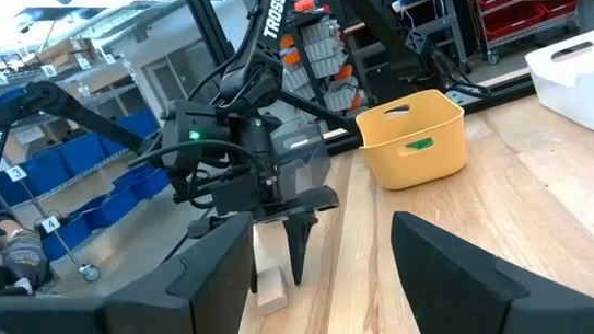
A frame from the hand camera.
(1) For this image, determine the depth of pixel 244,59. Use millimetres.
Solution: Close to 432mm.
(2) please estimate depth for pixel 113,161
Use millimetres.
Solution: Roughly 3495mm.
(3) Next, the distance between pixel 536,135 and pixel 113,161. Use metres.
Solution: It's about 3.710m.
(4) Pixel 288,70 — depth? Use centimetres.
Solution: 255.8cm from the camera.
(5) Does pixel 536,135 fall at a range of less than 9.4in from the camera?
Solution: no
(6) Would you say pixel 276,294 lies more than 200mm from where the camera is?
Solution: yes
